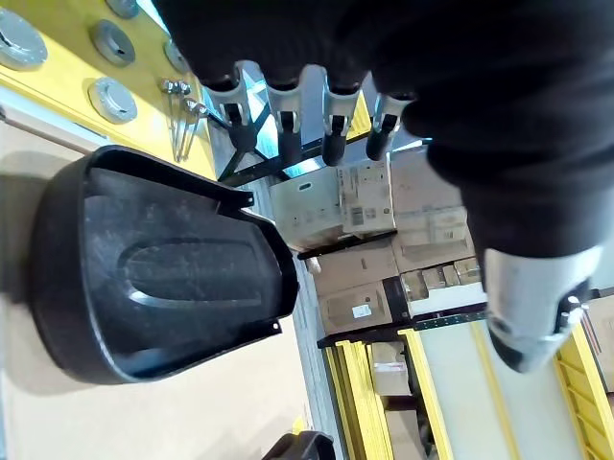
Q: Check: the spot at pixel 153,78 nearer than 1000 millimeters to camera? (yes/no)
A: yes
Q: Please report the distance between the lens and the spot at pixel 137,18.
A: ~666 millimeters
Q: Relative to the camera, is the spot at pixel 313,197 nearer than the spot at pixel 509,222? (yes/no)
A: no
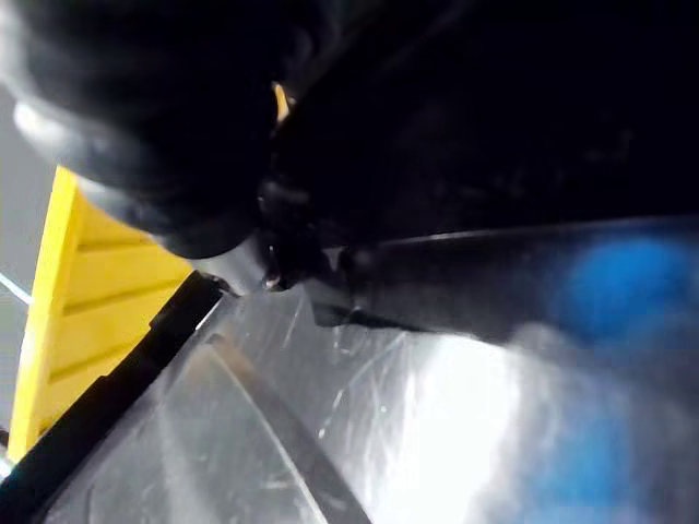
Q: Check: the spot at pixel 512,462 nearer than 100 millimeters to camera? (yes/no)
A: yes
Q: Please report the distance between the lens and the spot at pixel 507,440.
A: ~78 millimeters
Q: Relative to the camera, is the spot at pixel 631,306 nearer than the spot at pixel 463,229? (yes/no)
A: yes
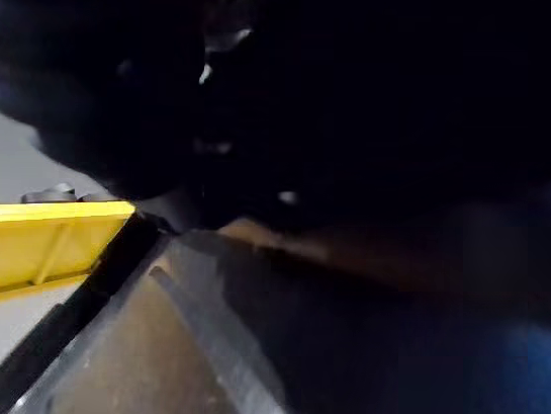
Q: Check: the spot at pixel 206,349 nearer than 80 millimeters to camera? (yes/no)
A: no
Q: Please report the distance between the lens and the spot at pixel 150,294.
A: ~138 millimeters
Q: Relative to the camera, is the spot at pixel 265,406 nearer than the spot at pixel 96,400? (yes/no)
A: yes
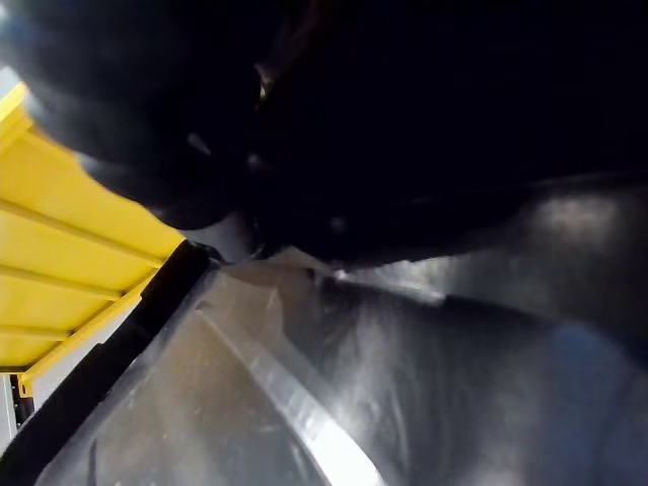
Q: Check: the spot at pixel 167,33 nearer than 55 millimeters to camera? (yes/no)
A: no
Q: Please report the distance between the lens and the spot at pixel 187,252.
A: ~164 millimeters
